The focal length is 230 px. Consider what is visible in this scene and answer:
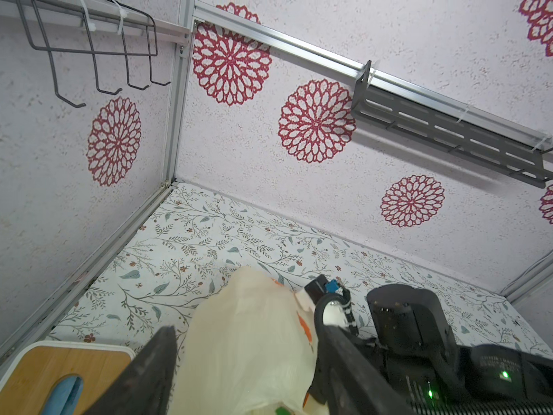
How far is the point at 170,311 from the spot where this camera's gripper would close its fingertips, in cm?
35.0

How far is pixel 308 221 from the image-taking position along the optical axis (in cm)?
78.8

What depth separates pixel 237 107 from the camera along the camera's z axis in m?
0.622

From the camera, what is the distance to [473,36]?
545 mm

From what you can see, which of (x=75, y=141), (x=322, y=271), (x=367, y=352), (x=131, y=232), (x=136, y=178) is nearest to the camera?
(x=367, y=352)

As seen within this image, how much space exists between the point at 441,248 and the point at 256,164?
0.660 m

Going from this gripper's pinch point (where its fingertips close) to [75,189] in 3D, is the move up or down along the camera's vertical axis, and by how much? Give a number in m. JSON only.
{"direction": "up", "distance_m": 0.077}

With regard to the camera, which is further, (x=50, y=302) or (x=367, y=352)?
(x=50, y=302)

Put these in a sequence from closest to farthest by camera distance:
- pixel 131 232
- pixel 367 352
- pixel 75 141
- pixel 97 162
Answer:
pixel 367 352 < pixel 75 141 < pixel 97 162 < pixel 131 232

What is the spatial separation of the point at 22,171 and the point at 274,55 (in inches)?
20.96

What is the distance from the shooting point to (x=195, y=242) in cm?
51.3

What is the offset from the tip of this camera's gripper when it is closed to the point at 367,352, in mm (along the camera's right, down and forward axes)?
(110, 102, 178)

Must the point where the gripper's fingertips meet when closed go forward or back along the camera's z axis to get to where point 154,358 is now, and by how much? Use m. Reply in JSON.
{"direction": "back", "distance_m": 0.026}

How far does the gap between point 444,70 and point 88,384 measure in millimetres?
826

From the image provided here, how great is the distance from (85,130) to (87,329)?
281 millimetres

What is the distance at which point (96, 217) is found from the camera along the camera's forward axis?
1.365 feet

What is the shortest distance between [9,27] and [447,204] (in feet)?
3.137

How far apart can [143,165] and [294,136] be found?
1.322 ft

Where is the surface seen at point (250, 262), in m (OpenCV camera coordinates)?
(-0.065, 0.118, 0.530)

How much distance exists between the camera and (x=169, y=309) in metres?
0.380

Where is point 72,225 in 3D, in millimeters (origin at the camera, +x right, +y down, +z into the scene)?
(-349, 28, 359)

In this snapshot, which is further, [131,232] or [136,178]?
[136,178]

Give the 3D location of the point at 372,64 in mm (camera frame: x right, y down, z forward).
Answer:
(221, -314, 569)

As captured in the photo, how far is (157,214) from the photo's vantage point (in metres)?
0.531

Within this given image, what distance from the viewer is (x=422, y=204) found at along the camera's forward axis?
0.752 meters

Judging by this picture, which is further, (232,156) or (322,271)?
(232,156)

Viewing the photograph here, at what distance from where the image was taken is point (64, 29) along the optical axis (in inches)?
9.76
